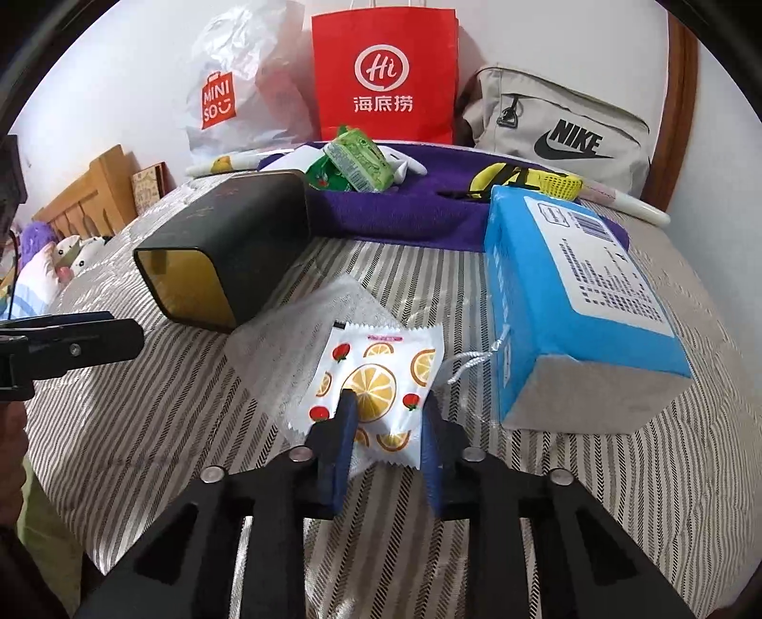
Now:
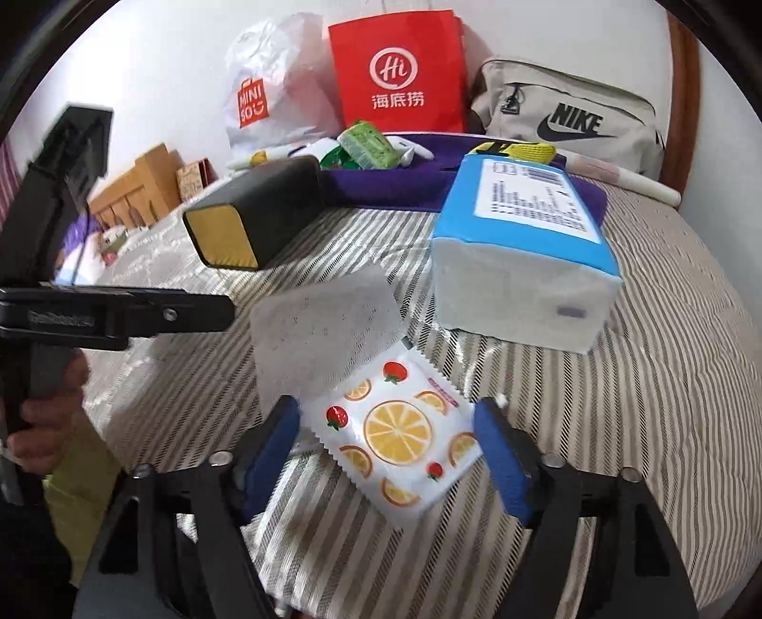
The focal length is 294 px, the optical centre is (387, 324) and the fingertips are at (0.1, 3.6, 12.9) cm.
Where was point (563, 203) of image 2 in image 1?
[629, 275]
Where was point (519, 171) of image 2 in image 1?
[568, 219]
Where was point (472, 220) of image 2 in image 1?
[572, 319]
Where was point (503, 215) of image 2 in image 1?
[599, 310]
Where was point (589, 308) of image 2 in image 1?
[658, 404]
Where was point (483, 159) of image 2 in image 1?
[522, 197]
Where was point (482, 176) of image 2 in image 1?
[541, 230]
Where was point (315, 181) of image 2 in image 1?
[303, 206]
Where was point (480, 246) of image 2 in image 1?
[591, 364]
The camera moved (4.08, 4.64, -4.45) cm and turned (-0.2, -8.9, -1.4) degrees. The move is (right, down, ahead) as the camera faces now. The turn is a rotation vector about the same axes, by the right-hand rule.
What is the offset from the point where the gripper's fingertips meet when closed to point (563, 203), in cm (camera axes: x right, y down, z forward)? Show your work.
In image 1: (629, 275)
Lens distortion: too large to triangulate
Depth by eye ≈ 13.5 cm
Right of the camera ≈ 10.0 cm
Down from the camera ≈ -6.9 cm
From the fingertips = (right, down, depth) − fingertips = (10.0, -6.9, 13.5) − (0.1, 3.6, 12.9) = (9.9, -10.5, 0.6) cm
Between the fingers? no
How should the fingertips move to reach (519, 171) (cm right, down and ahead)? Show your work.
In image 1: (568, 219)
Lens distortion: too large to triangulate
Depth by eye ≈ 17.2 cm
Right of the camera ≈ 9.3 cm
Down from the camera ≈ -10.8 cm
From the fingertips = (right, down, depth) − fingertips = (9.3, -10.8, 17.2) − (0.1, 3.6, 12.9) = (9.2, -14.4, 4.3) cm
Between the fingers? no
